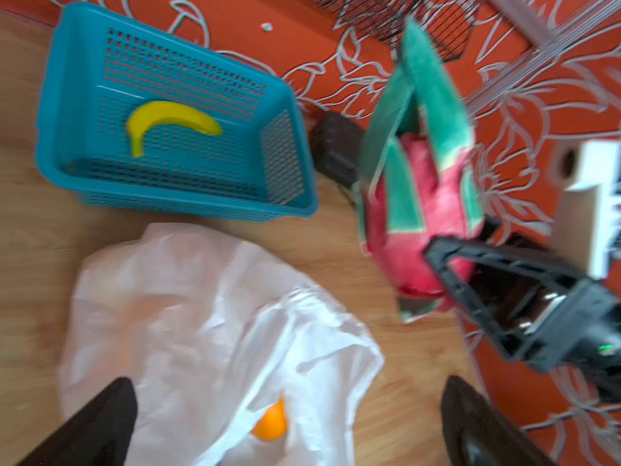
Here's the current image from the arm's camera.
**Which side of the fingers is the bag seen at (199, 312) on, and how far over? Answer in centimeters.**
From here, 7.7cm to the left.

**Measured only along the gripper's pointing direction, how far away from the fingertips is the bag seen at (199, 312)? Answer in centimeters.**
16.1cm or so.

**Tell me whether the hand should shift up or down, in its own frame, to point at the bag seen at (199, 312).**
The gripper should go down.

